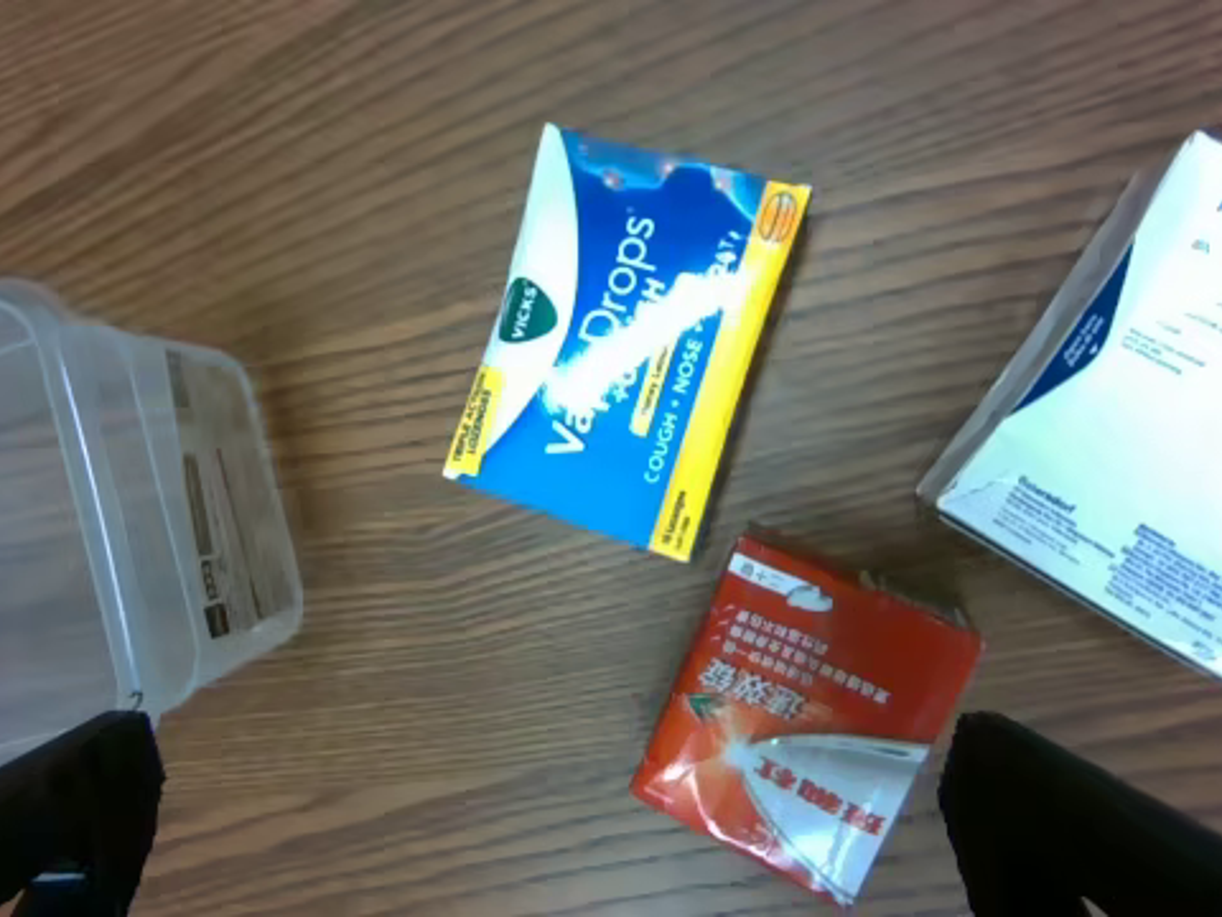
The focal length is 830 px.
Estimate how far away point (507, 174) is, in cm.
28.2
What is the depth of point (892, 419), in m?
0.251
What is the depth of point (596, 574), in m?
0.279
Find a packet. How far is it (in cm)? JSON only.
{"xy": [828, 666], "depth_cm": 23.0}
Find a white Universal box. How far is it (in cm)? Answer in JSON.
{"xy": [1149, 467], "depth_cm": 20.1}
